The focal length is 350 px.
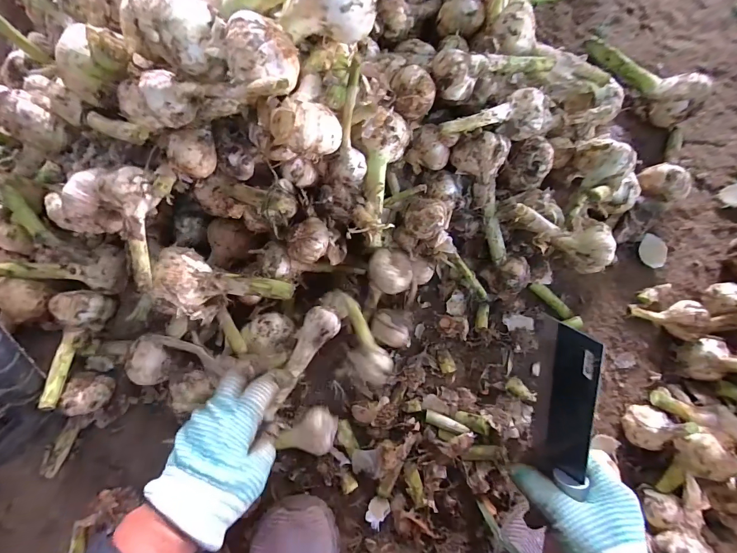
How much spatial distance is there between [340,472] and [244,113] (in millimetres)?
373

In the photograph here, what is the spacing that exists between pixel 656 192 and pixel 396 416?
0.41 meters

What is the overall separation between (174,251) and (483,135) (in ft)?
1.04

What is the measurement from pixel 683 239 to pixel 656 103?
177 mm

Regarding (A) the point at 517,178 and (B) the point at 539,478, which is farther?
(A) the point at 517,178

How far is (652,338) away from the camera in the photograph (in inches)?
16.84

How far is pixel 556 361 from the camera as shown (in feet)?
0.94

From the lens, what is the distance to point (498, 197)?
403mm

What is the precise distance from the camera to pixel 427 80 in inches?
12.54

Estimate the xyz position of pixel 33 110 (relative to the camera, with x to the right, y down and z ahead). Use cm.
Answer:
(-32.1, -15.9, 33.2)

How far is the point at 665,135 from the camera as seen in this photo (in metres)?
0.46

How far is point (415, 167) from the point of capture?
14.40 inches

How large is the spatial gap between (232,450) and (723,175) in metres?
0.67

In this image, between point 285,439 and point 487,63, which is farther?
point 285,439

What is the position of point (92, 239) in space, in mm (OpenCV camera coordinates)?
(-320, -43, 401)

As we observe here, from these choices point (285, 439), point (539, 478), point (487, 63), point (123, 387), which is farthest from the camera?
point (123, 387)

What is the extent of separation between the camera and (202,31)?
227 millimetres

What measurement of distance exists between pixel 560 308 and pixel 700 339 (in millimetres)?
160

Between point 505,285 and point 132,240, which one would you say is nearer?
point 132,240

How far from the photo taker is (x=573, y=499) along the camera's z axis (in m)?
0.27

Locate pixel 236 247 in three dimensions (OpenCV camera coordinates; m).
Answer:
(-0.144, -0.032, 0.379)

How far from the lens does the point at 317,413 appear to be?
1.236 feet

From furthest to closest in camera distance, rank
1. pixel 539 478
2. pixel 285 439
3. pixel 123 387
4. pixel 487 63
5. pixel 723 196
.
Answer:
1. pixel 723 196
2. pixel 123 387
3. pixel 285 439
4. pixel 487 63
5. pixel 539 478
